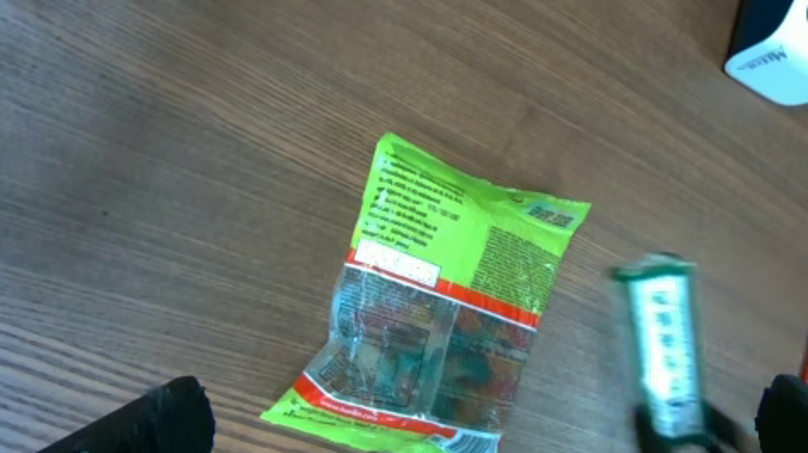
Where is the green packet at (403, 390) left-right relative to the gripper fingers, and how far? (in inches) left: 1.7 in
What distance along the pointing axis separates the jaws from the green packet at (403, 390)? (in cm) 14.8 cm
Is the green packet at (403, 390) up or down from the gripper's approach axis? down
